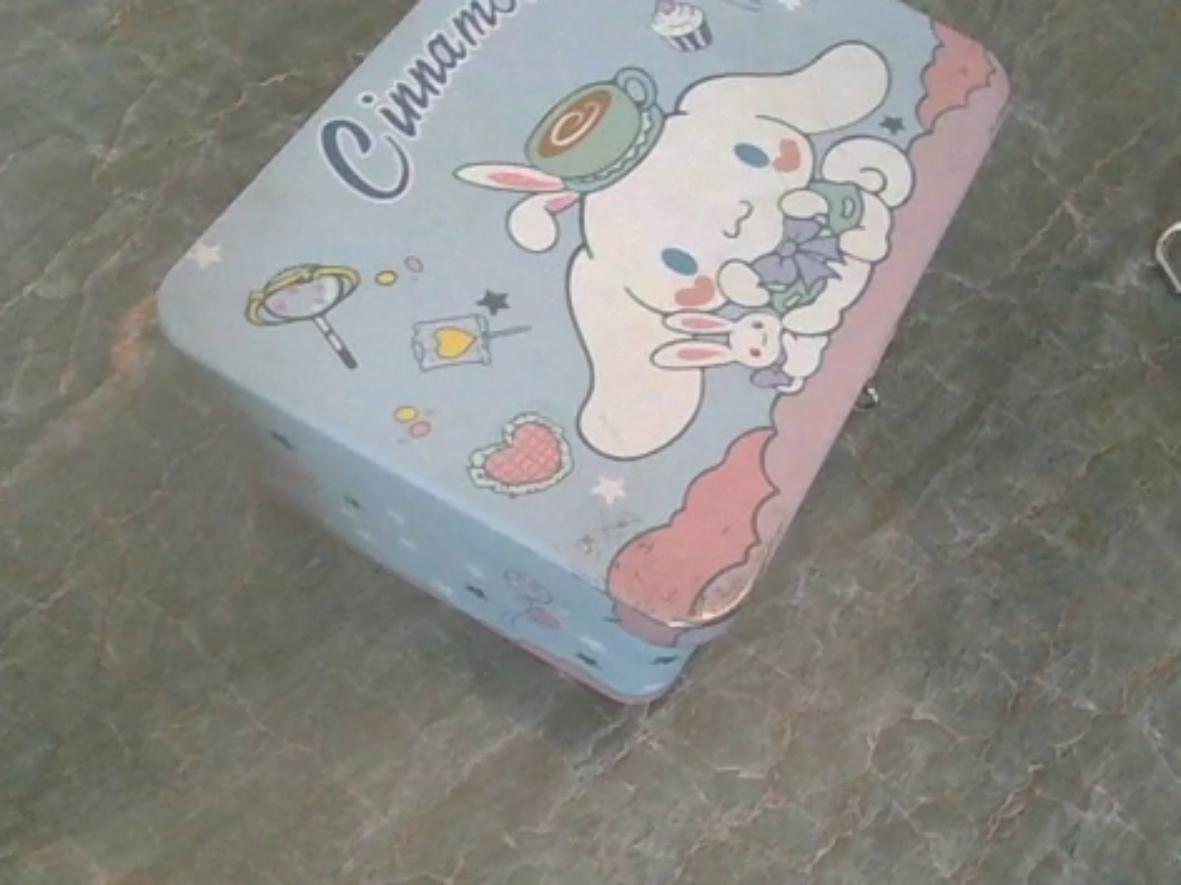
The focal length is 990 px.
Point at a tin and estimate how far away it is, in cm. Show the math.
Pixel: (595, 309)
Edge pixels: (326, 101), (852, 404)
Apparent size = sqrt((852 - 326)^2 + (404 - 101)^2) = 607 px
Real size: about 12.8 cm
Depth = focal length * real size / apparent size = 990 * 12.8 / 607 = 20.9 cm
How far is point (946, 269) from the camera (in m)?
0.31
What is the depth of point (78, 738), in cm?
23.0
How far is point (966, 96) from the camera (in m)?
0.23
